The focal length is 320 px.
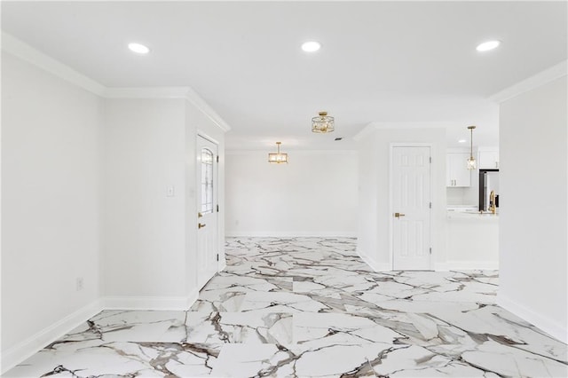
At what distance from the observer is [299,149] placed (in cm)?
881

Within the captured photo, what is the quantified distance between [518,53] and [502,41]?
0.37 meters

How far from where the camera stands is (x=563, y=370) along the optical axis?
2375mm

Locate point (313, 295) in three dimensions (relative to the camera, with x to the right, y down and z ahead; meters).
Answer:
(0.38, 1.37, 4.08)

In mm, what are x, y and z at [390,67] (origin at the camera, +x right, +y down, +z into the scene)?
(984, -1114, 2902)

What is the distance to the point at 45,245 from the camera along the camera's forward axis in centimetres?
273

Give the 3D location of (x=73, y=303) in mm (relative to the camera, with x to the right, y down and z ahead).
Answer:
(-2065, 1118, 3092)

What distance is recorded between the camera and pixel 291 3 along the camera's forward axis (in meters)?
1.88

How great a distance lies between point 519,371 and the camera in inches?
92.8

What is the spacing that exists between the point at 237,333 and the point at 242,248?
4.29 m

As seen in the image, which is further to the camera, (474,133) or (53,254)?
(474,133)

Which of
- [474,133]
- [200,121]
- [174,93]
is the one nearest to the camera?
[174,93]

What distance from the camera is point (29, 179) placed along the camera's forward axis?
257 cm

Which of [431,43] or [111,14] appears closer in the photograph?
[111,14]

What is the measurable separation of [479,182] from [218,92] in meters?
7.61

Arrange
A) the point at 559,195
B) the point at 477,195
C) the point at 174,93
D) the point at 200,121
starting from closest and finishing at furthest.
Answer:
the point at 559,195, the point at 174,93, the point at 200,121, the point at 477,195

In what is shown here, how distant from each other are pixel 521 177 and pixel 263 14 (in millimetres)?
3141

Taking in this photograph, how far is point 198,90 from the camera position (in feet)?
11.9

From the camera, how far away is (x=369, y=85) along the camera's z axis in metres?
3.40

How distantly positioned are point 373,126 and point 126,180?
3.82 meters

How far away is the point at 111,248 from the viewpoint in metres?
3.59

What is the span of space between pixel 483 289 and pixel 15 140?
5437mm

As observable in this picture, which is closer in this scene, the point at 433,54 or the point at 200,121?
the point at 433,54
